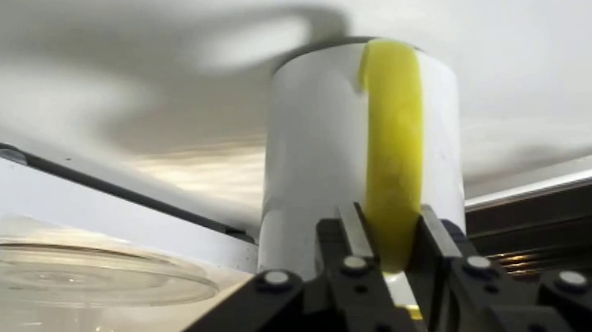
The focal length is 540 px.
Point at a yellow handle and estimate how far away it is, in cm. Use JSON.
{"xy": [389, 64], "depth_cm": 16.5}
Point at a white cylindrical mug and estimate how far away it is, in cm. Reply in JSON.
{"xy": [319, 123], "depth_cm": 18.4}
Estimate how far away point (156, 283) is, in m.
0.469
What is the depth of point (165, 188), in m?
0.381
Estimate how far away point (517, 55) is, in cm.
21.7
